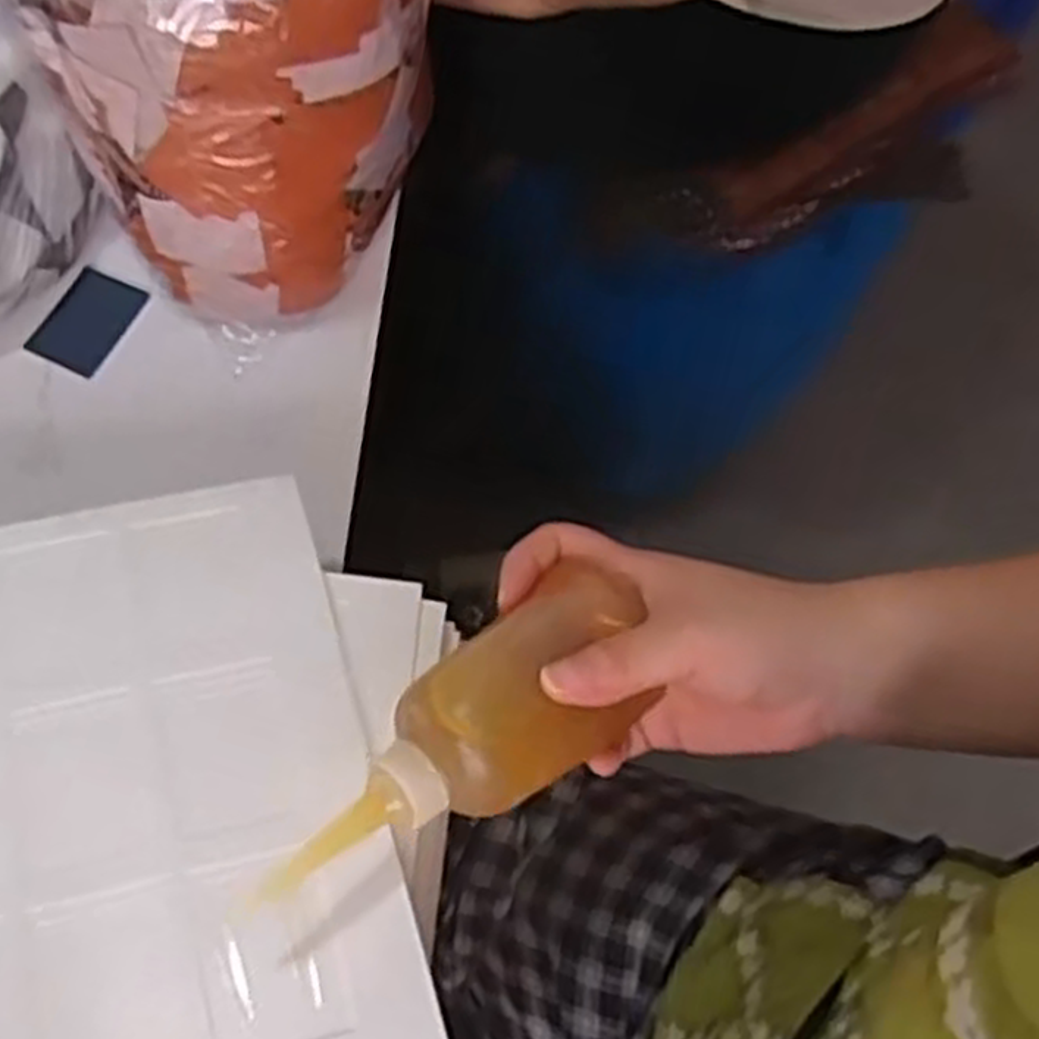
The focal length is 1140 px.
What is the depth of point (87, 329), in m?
0.668
